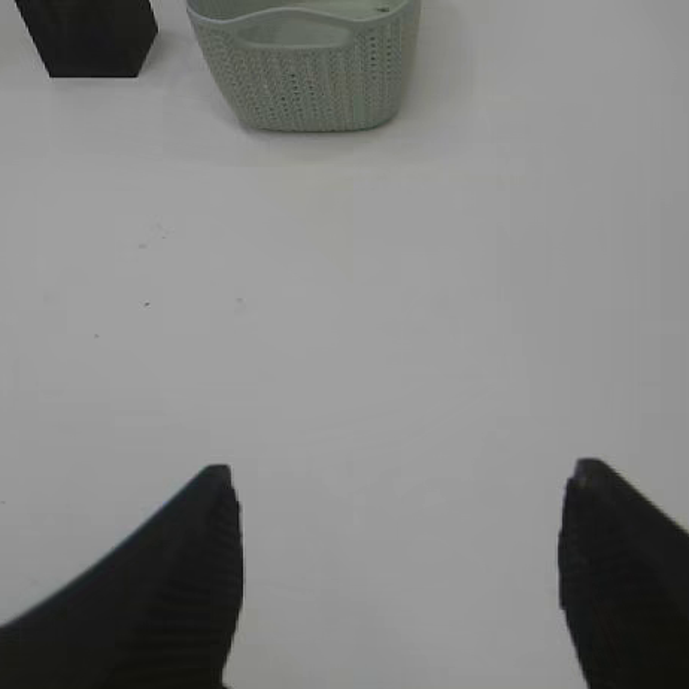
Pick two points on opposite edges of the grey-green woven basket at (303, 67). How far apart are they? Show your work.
True size ≈ 13.6 cm
Opposite edges: (208, 66), (410, 66)
Apparent size = 410 − 208 = 202 px
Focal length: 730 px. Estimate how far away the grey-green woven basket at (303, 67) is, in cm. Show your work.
Distance = focal length × true size / apparent size = 730 × 13.6 / 202 = 49.1 cm
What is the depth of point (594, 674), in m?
0.10
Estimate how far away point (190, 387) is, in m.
0.40
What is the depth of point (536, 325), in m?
0.42
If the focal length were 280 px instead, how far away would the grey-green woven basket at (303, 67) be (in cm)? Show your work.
Distance = focal length × true size / apparent size = 280 × 13.6 / 202 = 18.9 cm
